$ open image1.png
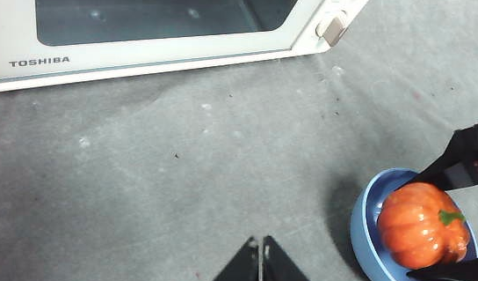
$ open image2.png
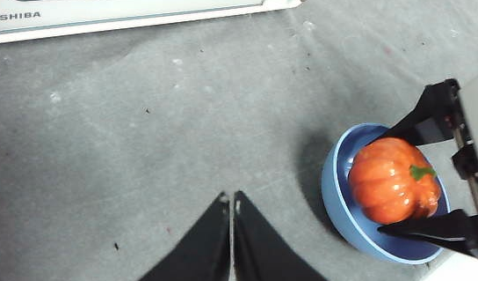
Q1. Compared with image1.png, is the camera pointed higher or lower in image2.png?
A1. lower

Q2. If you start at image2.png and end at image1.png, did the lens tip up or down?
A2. up

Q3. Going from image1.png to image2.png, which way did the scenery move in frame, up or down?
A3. up

